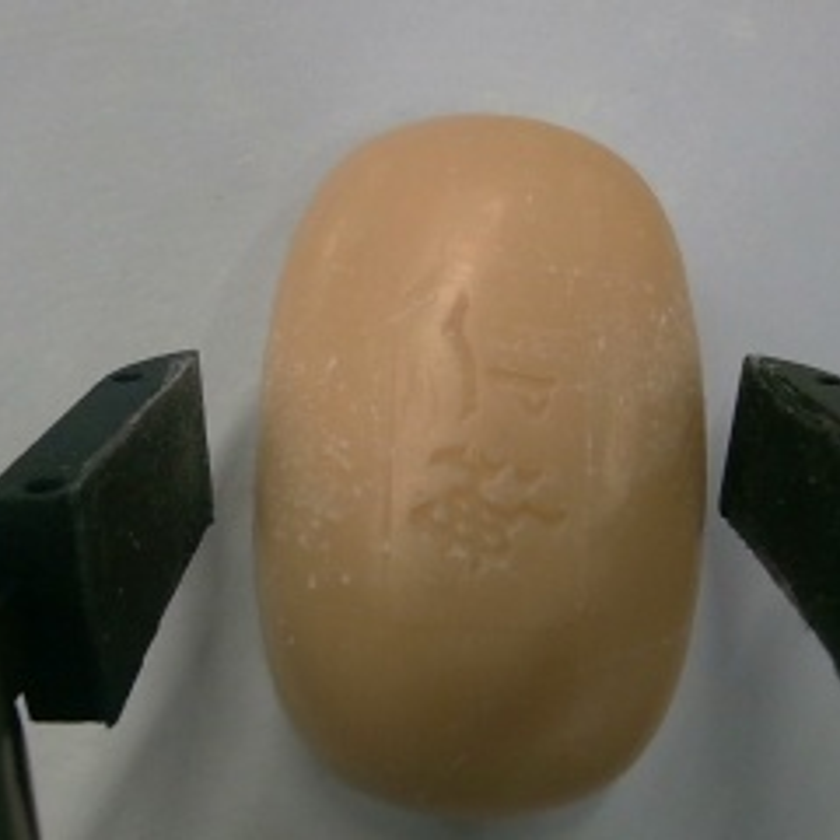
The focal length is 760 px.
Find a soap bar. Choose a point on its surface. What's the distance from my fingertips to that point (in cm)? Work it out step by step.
Where the fingertips would meet: at (453, 387), depth ≈ 10.8 cm
Soap bar: at (481, 463), depth ≈ 8.8 cm
Ahead = object depth − fingertip depth = 8.8 − 10.8 = -2.0 cm
Right of the fingertips ≈ 0.2 cm
Down from the fingertips ≈ 1.0 cm
Distance = √(ahead² + right² + down²) = √((-2.0)² + 0.2² + 1.0²) = 2.2 cm
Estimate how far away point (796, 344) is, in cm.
12.0
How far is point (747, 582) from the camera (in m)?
0.115
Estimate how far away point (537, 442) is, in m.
0.088
